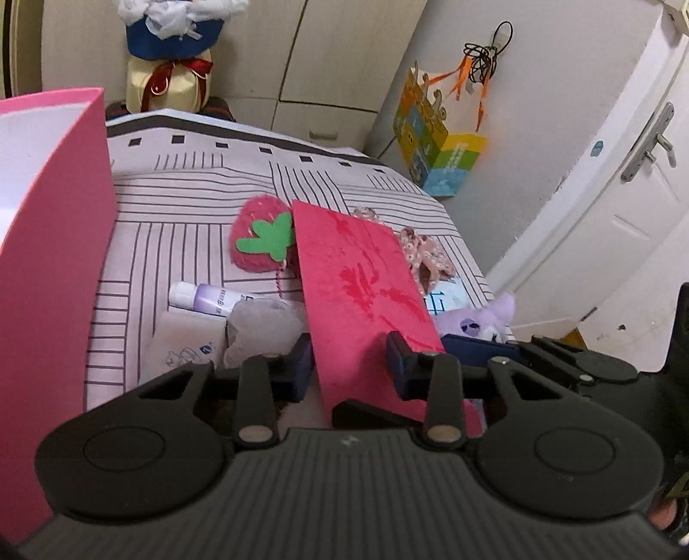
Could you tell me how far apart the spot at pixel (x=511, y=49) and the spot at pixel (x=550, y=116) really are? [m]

Roughly 0.200 m

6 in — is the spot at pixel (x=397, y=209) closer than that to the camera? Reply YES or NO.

NO

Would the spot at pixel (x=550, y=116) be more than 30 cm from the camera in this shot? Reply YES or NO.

YES

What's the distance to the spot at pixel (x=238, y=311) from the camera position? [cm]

Roughly 17.5 cm

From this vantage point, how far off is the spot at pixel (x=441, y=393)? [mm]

Roughly 77 mm

